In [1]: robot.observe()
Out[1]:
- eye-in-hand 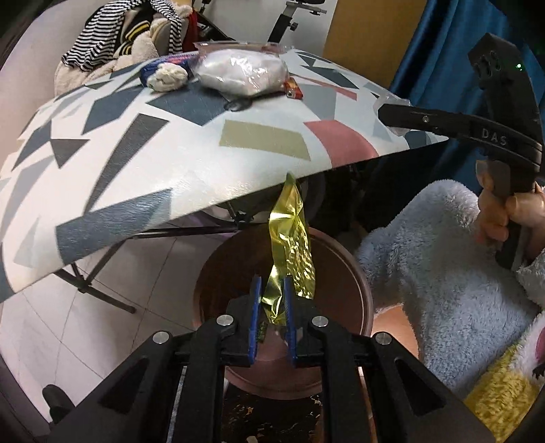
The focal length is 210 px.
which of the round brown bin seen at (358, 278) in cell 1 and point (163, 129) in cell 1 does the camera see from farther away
the round brown bin seen at (358, 278) in cell 1

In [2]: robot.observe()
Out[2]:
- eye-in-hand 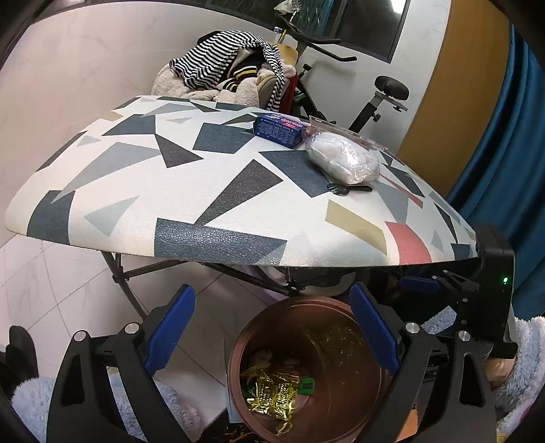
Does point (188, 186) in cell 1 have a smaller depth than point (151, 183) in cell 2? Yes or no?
yes

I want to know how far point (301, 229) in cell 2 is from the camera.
20.8 centimetres

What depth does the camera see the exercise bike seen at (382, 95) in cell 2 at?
85.7 centimetres

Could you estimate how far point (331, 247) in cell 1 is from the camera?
32.7 centimetres

